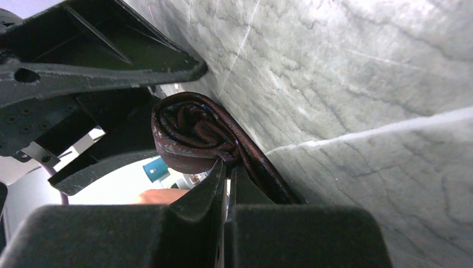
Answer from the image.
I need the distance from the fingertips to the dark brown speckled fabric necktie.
~2.8 centimetres.
